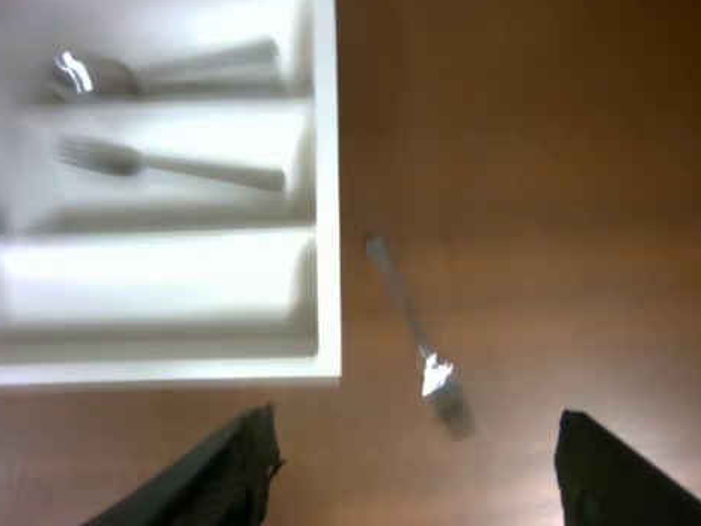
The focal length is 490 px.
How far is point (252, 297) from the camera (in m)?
0.43
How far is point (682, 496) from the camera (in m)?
0.06
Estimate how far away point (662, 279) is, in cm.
44.5
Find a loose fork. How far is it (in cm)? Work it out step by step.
Location: (418, 338)
Edge pixels: (379, 234), (460, 437)
Apparent size = √((460 - 379)² + (437 - 234)²) = 219 px
Physical size ≈ 19.5 cm
Distance from the camera = focal length × physical size / apparent size = 490 × 19.5 / 219 = 43.6 cm
